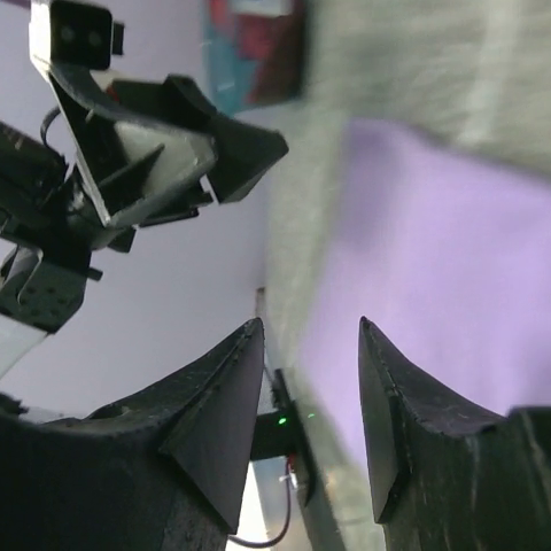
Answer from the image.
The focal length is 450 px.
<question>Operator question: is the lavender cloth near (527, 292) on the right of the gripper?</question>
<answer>Yep</answer>
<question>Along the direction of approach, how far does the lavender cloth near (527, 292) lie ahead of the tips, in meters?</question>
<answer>0.026 meters</answer>
